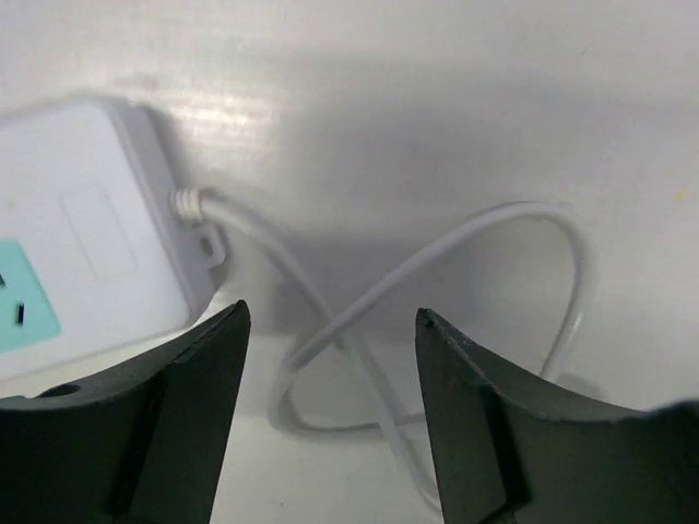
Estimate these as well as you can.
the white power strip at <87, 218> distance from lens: 13.3 cm
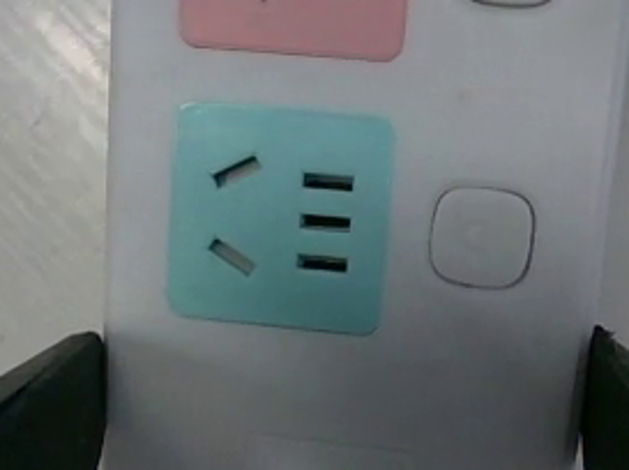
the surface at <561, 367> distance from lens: 13.1 cm
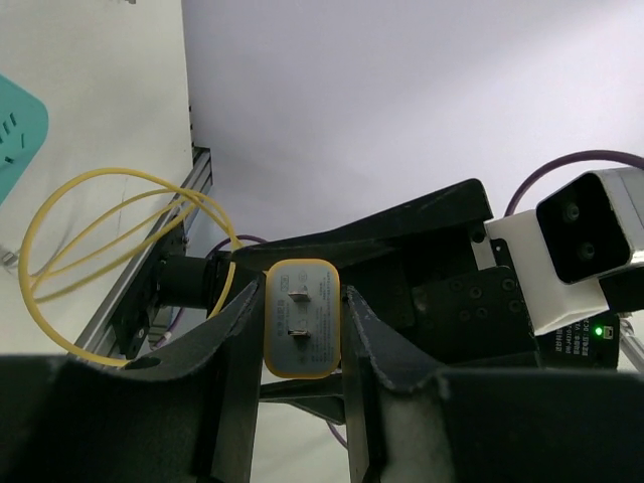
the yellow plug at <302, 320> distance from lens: 13.8 cm
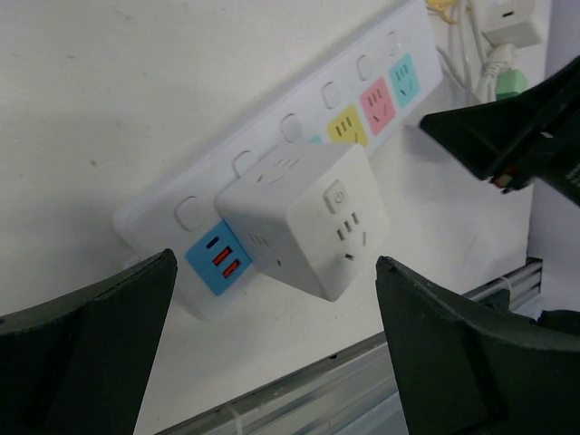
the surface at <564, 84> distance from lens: 24.1 cm
